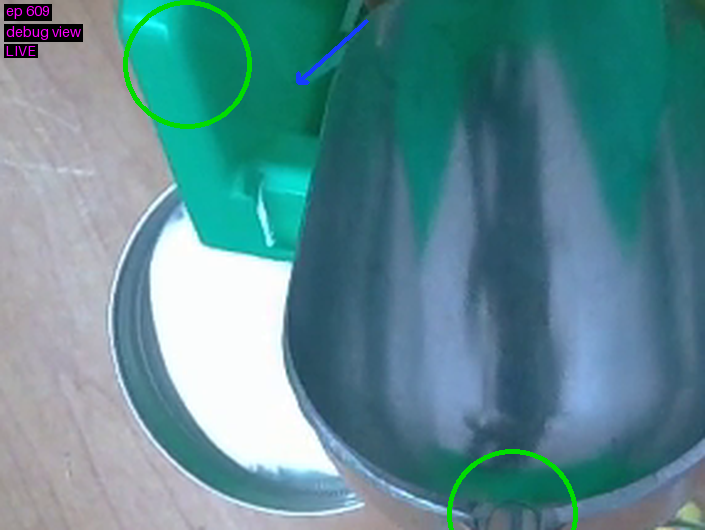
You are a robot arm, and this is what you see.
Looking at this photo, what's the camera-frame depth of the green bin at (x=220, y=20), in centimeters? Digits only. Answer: 16.3
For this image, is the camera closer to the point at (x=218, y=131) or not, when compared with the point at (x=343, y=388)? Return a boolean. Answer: False
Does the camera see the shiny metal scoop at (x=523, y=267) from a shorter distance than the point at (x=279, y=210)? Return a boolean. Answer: True
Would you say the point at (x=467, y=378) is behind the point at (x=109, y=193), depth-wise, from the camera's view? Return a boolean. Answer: False
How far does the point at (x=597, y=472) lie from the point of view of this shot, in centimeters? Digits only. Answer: 9.9
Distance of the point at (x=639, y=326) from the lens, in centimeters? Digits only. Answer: 10.7
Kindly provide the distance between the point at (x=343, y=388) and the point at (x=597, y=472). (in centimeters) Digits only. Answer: 3.0
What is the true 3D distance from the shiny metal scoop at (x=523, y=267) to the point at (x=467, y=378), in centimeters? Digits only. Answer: 1.5
